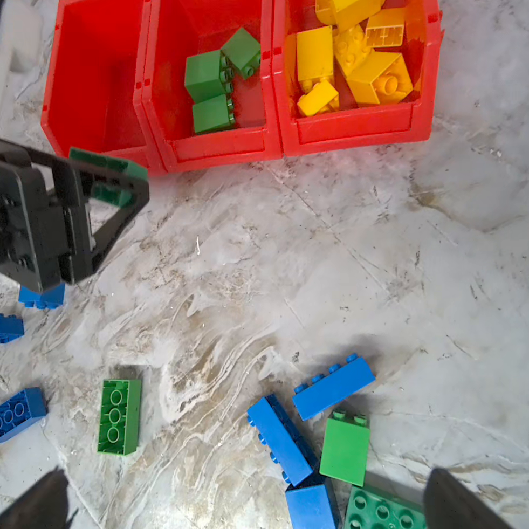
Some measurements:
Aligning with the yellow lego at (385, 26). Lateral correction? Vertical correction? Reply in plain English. I'd say 125 millimetres to the right and 132 millimetres up.
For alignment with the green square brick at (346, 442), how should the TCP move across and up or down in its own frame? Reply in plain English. The in-plane displacement from the gripper axis to the green square brick at (346, 442) amounts to 76 millimetres to the right and 132 millimetres down.
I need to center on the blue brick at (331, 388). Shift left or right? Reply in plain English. Right.
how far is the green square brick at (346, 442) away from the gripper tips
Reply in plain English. About 199 millimetres straight-line.
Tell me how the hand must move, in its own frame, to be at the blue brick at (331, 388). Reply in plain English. The TCP reaches the blue brick at (331, 388) after a tool-frame translation of 68 millimetres to the right, 106 millimetres down and 153 millimetres forward.
